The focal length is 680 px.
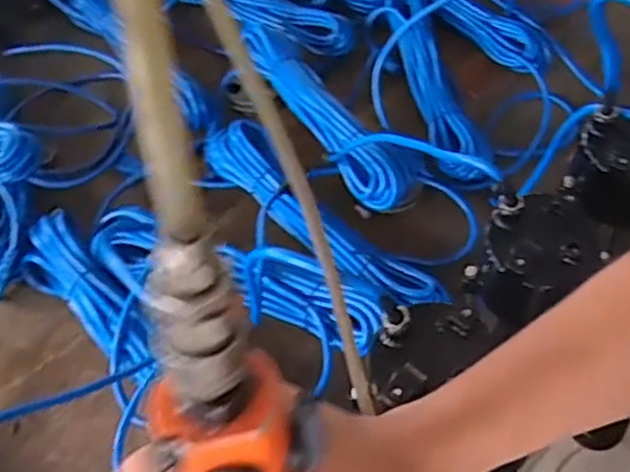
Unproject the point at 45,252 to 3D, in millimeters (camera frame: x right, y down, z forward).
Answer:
(-278, 12, 776)

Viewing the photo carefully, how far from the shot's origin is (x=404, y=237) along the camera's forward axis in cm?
79.7

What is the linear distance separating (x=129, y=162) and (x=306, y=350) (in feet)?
1.122

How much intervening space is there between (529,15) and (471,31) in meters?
0.090

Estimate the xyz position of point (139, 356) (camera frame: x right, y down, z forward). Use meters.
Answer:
(-0.163, 0.112, 0.703)

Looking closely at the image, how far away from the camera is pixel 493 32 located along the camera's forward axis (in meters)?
0.908

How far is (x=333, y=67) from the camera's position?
3.152 feet

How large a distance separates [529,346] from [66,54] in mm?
892

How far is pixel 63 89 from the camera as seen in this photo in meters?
0.975

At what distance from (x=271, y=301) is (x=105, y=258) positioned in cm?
18.6

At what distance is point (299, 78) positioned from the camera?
2.787 ft

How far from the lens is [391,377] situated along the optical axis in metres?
0.434

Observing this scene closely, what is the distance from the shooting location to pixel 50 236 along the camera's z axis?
2.555ft

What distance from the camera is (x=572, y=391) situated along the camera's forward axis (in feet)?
1.031

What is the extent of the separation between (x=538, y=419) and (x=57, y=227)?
608mm

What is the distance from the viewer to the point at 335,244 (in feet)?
2.422

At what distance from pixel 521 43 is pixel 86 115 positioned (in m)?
0.611

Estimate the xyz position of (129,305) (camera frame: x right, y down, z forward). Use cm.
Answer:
(-17.9, 6.5, 72.7)
